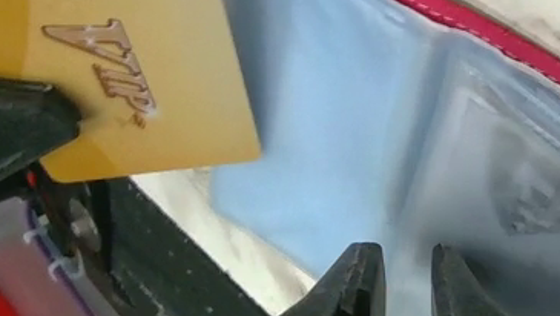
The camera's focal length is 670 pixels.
depth of point (523,132): 12 cm
point (316,195) camera range: 18 cm
closer one (point (398,26), point (184,40)): Point (398,26)
nearest to cam (point (152,215)|point (303,16)): Point (303,16)
point (163,112) depth value: 17 cm
point (152,215) to point (163,112) straight line: 15 cm
measured distance point (303,16) to point (398,26): 3 cm
